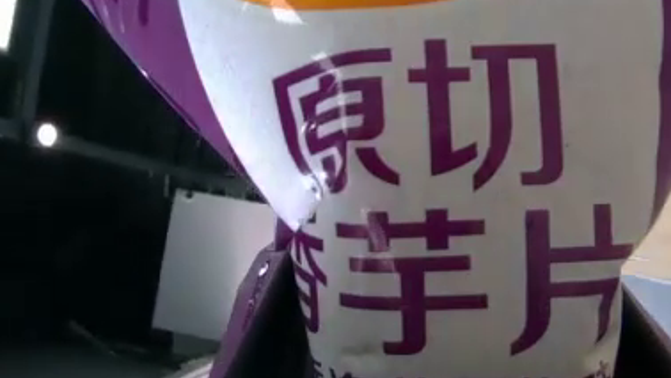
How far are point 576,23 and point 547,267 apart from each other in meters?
0.026

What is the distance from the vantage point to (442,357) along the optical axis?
0.214ft

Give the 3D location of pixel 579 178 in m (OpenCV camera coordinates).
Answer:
(0.026, -0.001, 0.061)

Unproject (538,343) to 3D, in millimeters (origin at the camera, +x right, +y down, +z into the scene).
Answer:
(23, 18, 64)

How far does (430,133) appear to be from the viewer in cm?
6.1

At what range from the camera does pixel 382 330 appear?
0.216 feet

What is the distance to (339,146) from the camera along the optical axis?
6.4 cm

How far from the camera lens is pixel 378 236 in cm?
6.4

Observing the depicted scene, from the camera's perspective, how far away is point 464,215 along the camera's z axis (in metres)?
0.062

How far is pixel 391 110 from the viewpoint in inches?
2.43

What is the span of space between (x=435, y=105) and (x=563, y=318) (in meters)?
0.028

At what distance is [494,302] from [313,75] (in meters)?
0.032

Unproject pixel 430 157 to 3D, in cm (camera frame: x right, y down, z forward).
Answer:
(1.0, -0.3, 6.2)

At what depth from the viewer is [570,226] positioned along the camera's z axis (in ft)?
0.202

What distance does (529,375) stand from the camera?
65 millimetres

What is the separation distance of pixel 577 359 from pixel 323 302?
3.1 cm
